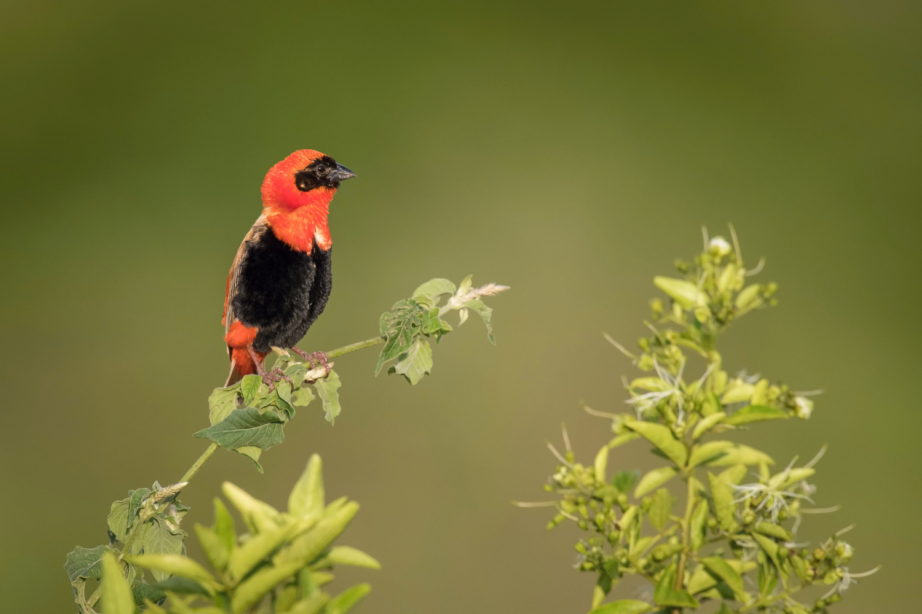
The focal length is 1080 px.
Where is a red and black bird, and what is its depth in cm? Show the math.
Location: (282, 265)
Edge pixels: (236, 381), (317, 151)
Size in the image = √((317 - 236)² + (381 - 151)²) = 244 px
Actual size ≈ 12.7 cm
Depth = focal length · actual size / size in the image = 1080 · 12.7 / 244 = 56.2 cm
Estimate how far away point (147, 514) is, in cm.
39.6
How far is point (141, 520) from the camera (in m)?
0.398
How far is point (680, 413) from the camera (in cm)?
38.1
